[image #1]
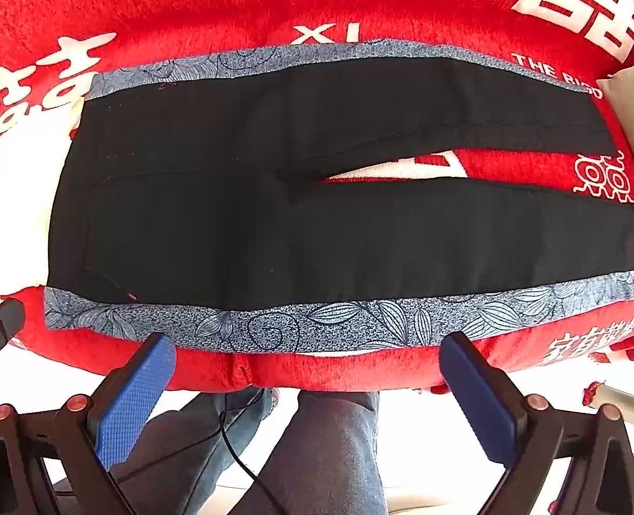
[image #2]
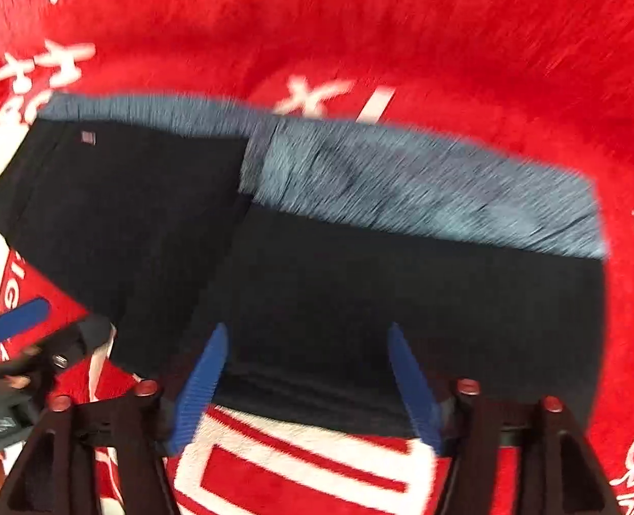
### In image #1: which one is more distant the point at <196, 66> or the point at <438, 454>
point at <438, 454>

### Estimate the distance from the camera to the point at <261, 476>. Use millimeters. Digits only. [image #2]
163

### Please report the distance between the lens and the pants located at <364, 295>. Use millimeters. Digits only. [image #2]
177

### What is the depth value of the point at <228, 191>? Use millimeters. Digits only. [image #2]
211

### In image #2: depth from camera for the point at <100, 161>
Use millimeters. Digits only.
235

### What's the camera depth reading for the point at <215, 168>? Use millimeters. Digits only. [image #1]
322

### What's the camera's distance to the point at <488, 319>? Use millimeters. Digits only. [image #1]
309

